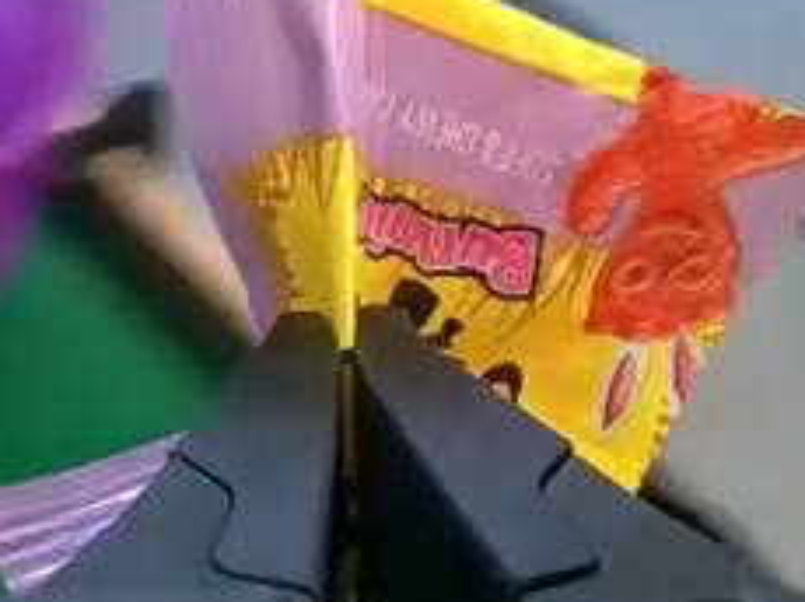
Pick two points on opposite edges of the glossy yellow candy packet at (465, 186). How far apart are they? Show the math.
Actual span ≈ 6.7 cm
Endpoints: (169, 52), (733, 309)
Apparent span = sqrt((733 - 169)^2 + (309 - 52)^2) = 620 px
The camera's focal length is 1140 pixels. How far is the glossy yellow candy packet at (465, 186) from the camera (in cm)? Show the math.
Distance from the camera = focal length * actual span / apparent span = 1140 * 6.7 / 620 = 12.3 cm
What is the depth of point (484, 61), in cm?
11.6
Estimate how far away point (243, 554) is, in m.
0.062
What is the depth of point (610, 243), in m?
0.121
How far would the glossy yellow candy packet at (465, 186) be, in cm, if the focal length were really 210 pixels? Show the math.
Distance from the camera = focal length * actual span / apparent span = 210 * 6.7 / 620 = 2.3 cm
